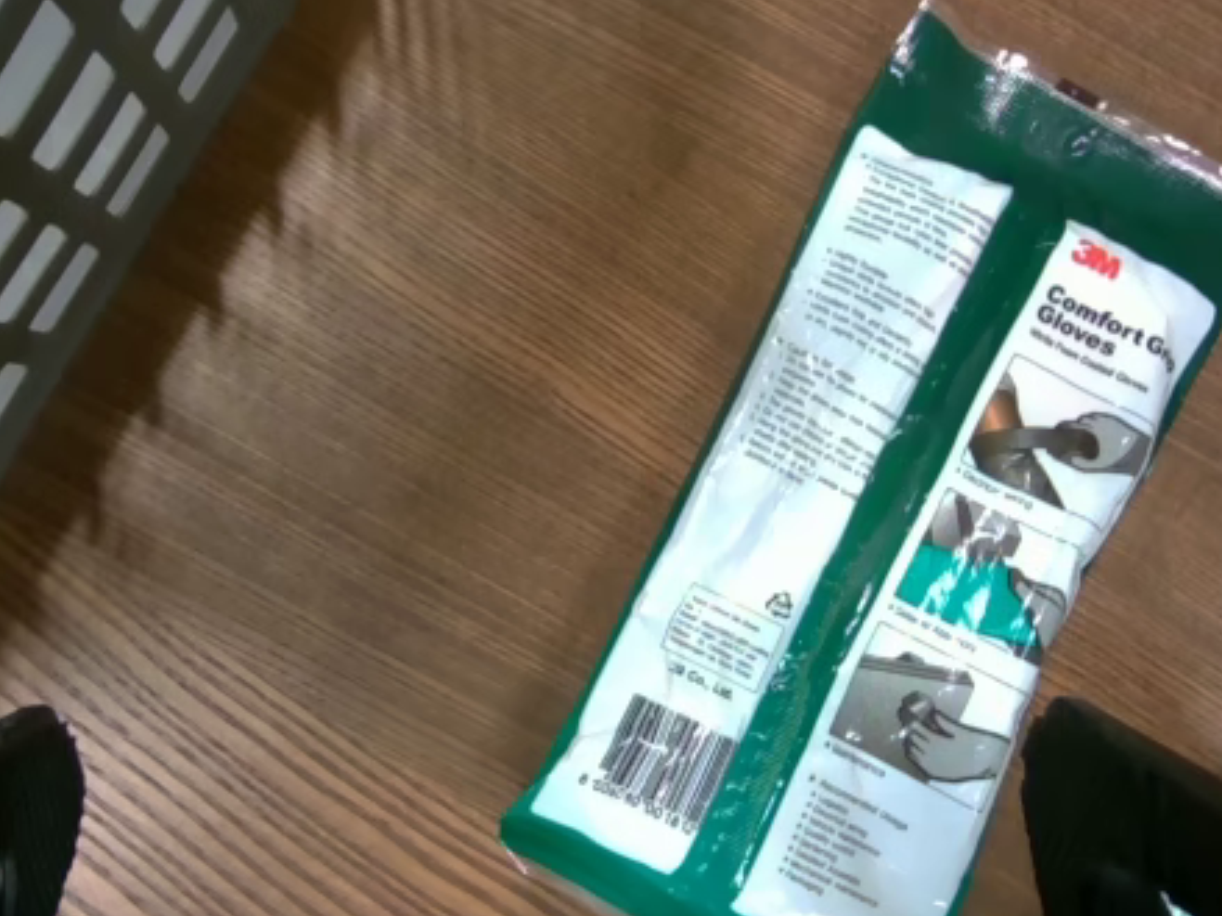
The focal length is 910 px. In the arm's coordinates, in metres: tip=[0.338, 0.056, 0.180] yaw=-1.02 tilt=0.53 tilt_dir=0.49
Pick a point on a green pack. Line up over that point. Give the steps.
Green pack: at (758, 797)
Spot straight below the gripper: (531, 588)
Error right in the image ≈ 0.069 m
Error up in the image ≈ -0.061 m
Image right, in the arm's axes = (cos(yaw), sin(yaw)) = (cos(-1.02), sin(-1.02)) = (0.523, -0.852)
Image up, in the arm's axes = (-sin(yaw), cos(yaw)) = (0.852, 0.523)
Move = error right · image right + error up · image up = 0.069 · (0.523, -0.852) + (-0.061) · (0.852, 0.523) = (-0.016, -0.091) m
Goal = tip + move = (0.338, 0.056) + (-0.016, -0.091) = (0.322, -0.035) m
Distance to move = √((-0.016)² + (-0.091)²) = 0.092 m
Already lined up (within 0.02 m)? 0.092 ≥ 0.02, so no
